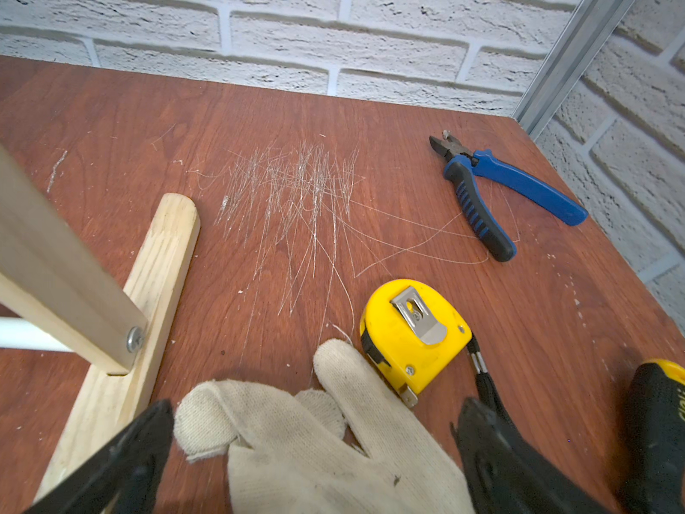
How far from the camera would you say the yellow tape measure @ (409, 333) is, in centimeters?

about 17.1 centimetres

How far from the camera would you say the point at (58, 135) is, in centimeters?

about 23.6 centimetres

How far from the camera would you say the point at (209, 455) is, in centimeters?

about 12.8 centimetres

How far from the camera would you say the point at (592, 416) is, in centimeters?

about 19.0 centimetres

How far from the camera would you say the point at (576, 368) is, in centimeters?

about 20.8 centimetres

